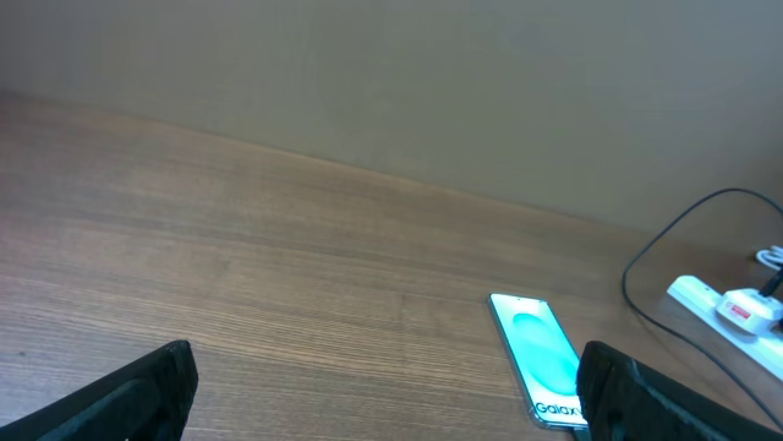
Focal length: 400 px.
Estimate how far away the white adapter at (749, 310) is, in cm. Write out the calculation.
Actual size: about 4.7 cm
Edges: (739, 327), (760, 294)
Size in the image = sqrt((760 - 739)^2 + (327 - 294)^2) = 39 px
Distance from the camera = focal length * actual size / size in the image = 400 * 4.7 / 39 = 48.2 cm
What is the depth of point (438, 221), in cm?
53.7
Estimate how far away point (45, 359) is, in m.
0.244
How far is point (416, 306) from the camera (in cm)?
37.9
